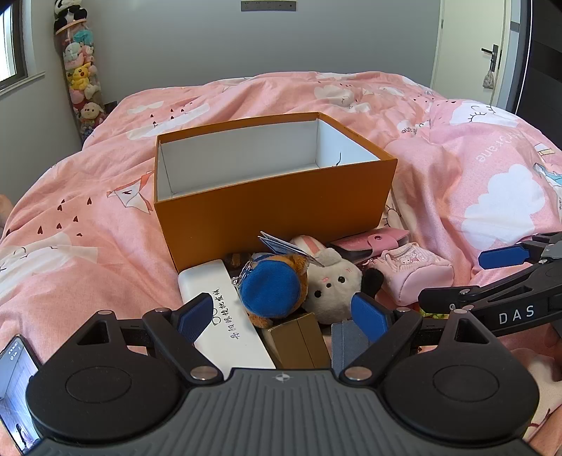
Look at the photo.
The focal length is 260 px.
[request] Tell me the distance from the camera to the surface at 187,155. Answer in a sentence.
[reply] I'd estimate 406mm.
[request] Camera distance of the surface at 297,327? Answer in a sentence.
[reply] It's 209mm away.
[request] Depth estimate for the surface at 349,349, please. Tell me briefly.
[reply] Depth: 207mm.
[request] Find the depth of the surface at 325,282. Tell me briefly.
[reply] Approximately 256mm.
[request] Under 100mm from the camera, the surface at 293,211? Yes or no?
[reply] No.
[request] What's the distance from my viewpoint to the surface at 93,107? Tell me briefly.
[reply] Roughly 1444mm.
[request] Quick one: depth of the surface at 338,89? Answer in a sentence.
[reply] That's 738mm.
